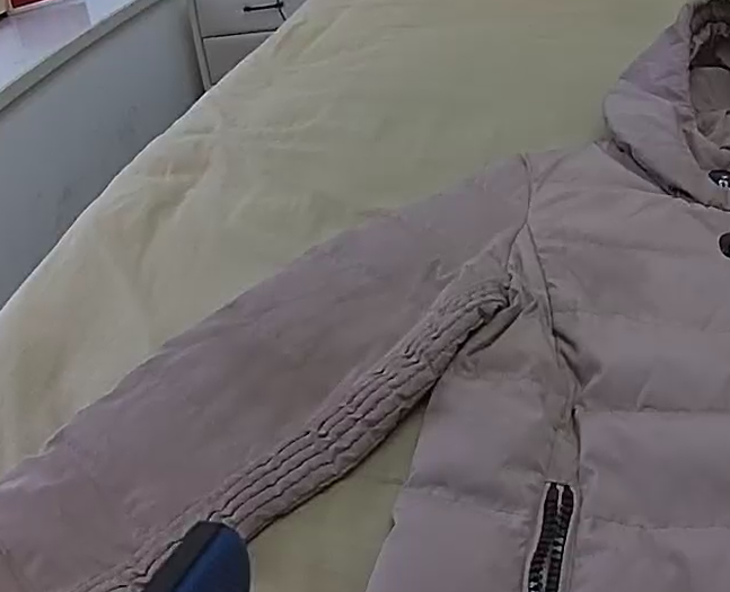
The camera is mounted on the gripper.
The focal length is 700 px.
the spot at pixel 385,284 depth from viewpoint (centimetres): 39.2
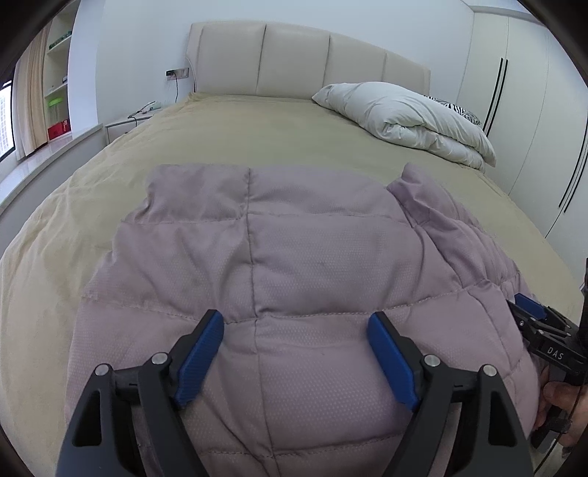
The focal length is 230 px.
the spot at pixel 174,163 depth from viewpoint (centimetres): 37.5
